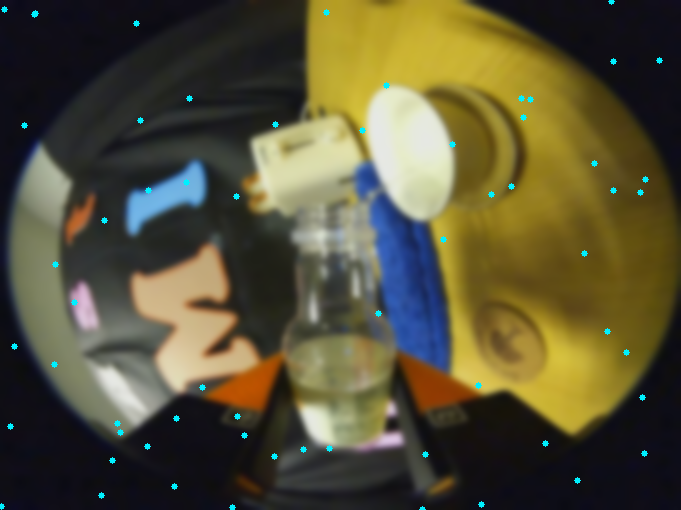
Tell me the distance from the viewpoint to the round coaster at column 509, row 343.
The camera depth at the round coaster at column 509, row 343 is 14.1 cm.
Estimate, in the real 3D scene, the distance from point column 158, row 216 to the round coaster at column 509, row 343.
Straight-line distance, point column 158, row 216 to the round coaster at column 509, row 343: 70.9 cm.
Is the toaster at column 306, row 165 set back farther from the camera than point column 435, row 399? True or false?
True.
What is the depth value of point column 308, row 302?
In this image, the depth of point column 308, row 302 is roughly 9.8 cm.
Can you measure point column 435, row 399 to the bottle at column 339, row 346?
distance from point column 435, row 399 to the bottle at column 339, row 346 is roughly 5.1 cm
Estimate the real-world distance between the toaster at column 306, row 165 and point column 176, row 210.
The actual distance between the toaster at column 306, row 165 and point column 176, row 210 is close to 39.8 cm.
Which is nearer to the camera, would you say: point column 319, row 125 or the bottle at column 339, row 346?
Between point column 319, row 125 and the bottle at column 339, row 346, the lens is nearest to the bottle at column 339, row 346.
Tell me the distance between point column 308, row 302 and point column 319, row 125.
The segment joining point column 308, row 302 and point column 319, row 125 has a length of 29.6 cm.
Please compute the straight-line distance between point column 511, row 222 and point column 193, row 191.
The Euclidean distance from point column 511, row 222 to point column 193, row 191 measures 60.2 cm.
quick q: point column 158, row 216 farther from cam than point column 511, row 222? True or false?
True.
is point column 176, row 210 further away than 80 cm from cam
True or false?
False.
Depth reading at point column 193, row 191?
Point column 193, row 191 lies at roughly 45.4 cm from the camera.
